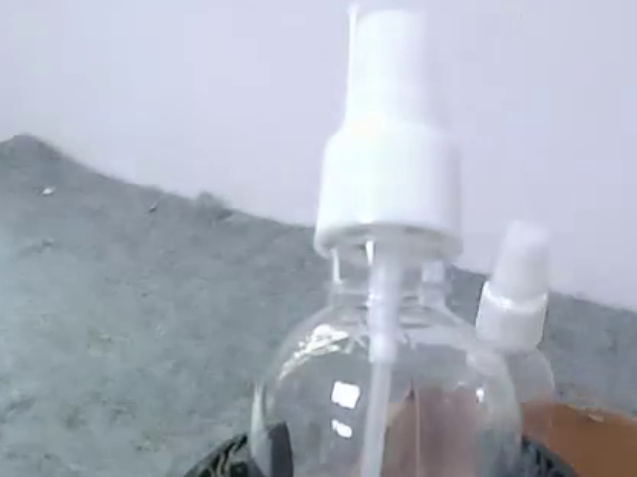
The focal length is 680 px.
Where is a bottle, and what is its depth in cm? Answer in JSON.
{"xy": [513, 309], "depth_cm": 22.0}
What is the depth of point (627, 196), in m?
0.408
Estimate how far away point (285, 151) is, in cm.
50.0
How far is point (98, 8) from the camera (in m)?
0.511
